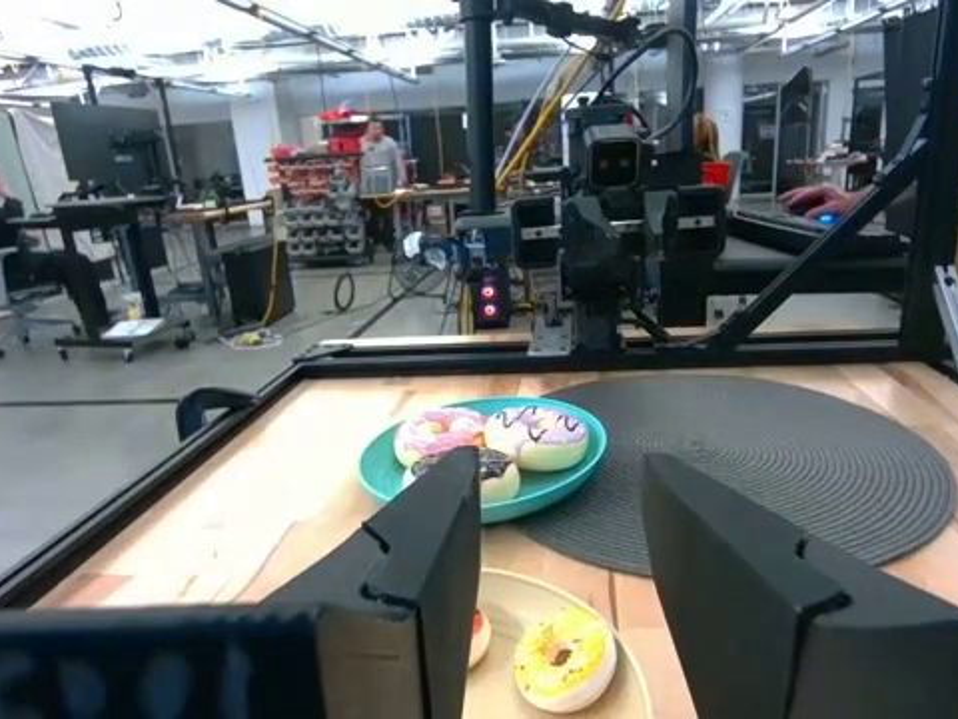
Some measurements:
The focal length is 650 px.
TCP approach distance the teal plate at 388,474	12.7 inches
Own-frame vertical TCP shift toward the yellow donut at 559,660	Down
L/R of the teal plate at 388,474 w.r.t. gripper	Left
forward distance from fingertips along the approach axis to the yellow donut at 559,660	5.1 inches
